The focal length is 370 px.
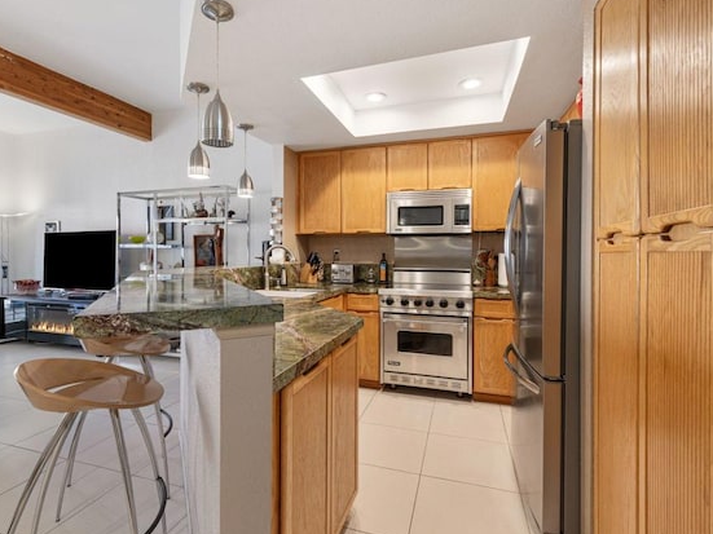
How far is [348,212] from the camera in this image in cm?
379

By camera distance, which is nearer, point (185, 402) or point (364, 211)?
point (185, 402)

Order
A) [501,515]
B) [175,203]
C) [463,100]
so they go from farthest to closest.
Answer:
[175,203] → [463,100] → [501,515]

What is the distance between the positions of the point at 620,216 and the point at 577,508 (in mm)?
1218

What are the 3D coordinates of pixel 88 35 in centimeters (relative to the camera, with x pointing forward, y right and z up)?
(291, -219, 189)

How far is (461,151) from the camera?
11.4ft

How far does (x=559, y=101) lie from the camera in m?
2.63

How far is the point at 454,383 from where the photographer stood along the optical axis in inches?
123

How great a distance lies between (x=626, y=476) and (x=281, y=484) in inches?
39.2

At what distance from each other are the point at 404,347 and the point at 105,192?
470 cm

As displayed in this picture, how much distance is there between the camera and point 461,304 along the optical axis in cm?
308

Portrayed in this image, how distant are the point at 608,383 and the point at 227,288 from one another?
1314mm

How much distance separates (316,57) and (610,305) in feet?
6.11

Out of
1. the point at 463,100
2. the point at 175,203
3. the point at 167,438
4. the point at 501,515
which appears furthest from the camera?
the point at 175,203

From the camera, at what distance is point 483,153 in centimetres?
341

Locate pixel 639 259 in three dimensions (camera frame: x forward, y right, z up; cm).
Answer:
(103, 77, 2)

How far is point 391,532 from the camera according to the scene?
1.65 m

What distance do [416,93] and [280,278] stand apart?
2.07 meters

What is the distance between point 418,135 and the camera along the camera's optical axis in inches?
134

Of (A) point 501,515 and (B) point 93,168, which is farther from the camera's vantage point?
(B) point 93,168

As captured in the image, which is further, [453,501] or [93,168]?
[93,168]

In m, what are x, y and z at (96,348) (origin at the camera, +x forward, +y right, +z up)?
(1.85, -1.35, -0.42)

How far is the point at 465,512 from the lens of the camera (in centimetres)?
180
